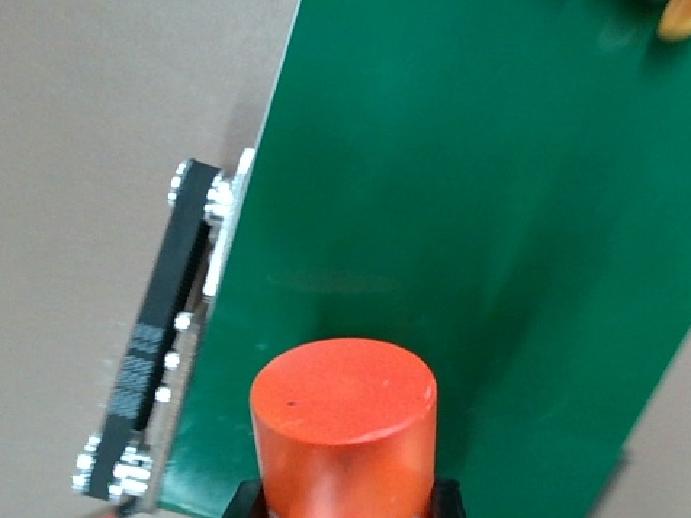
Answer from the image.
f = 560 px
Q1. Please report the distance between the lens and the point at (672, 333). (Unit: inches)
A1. About 6.7 inches.

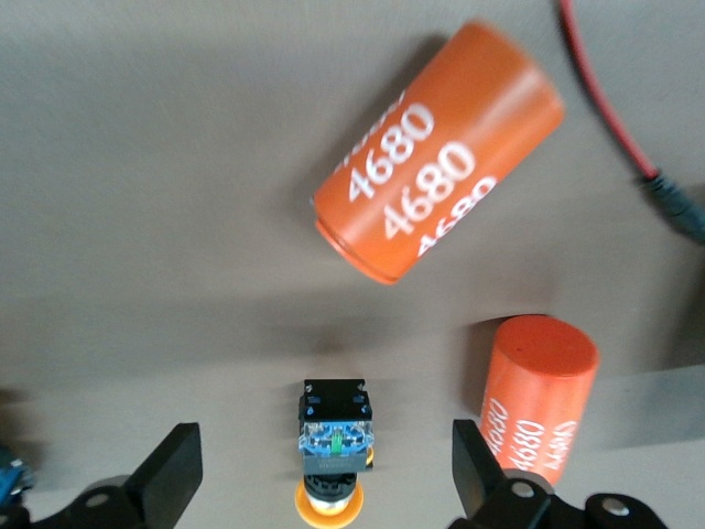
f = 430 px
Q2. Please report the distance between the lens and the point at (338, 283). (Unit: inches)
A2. About 7.7 inches.

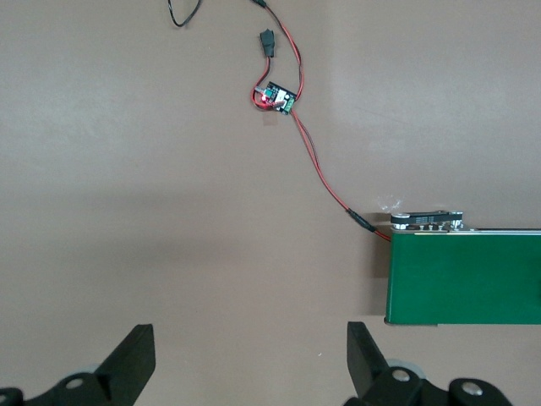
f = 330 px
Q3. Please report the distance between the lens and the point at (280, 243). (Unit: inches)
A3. About 22.4 inches.

